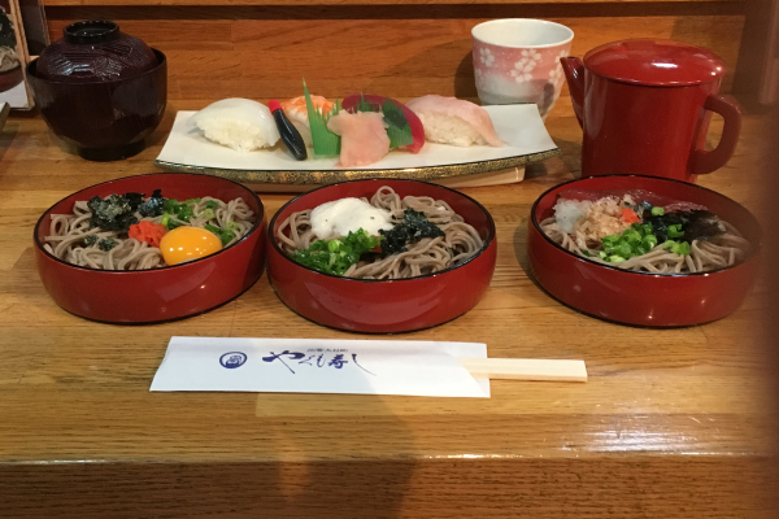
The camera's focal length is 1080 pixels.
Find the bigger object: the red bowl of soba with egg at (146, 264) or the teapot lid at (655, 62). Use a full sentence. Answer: The bigger of the two, the red bowl of soba with egg at (146, 264) or the teapot lid at (655, 62), is the red bowl of soba with egg.
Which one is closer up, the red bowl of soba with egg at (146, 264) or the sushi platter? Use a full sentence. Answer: Looking at the red bowl of soba with egg at (146, 264) and the sushi platter, what sits nearer the lens is the red bowl of soba with egg.
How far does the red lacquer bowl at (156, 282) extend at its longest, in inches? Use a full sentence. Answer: Tip to tip, the red lacquer bowl at (156, 282) measures about 5.0in.
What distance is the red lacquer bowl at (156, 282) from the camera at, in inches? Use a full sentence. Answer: In camera coordinates, the red lacquer bowl at (156, 282) has a depth of 23.3in.
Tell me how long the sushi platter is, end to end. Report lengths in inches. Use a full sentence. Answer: Taking its longest dimension, the sushi platter measures about 10.9in.
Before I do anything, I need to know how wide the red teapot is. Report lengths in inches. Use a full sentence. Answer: The estimated width of the red teapot is 4.4in.
